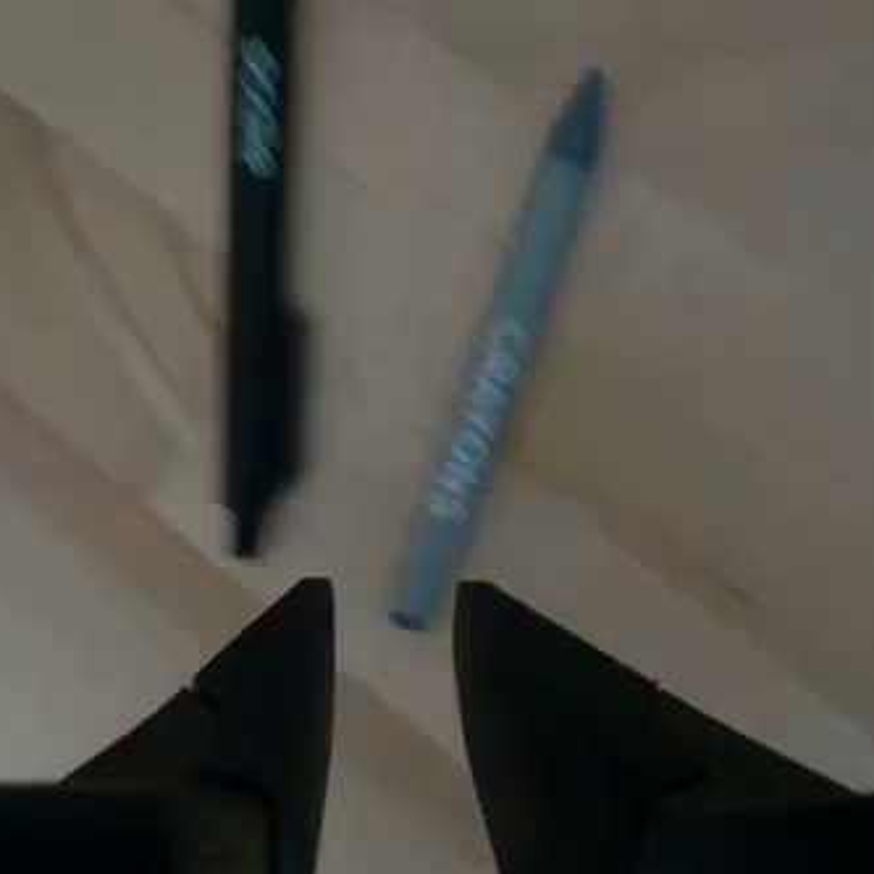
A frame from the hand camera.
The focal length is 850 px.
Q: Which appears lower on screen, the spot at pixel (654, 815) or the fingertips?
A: The spot at pixel (654, 815)
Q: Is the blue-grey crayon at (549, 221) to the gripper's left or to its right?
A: Right
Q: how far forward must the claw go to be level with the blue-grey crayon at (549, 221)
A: 4.1 cm
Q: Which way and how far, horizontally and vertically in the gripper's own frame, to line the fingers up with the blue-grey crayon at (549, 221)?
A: 2.4 cm to the right / 4.8 cm up
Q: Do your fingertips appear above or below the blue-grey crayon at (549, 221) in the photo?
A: Below
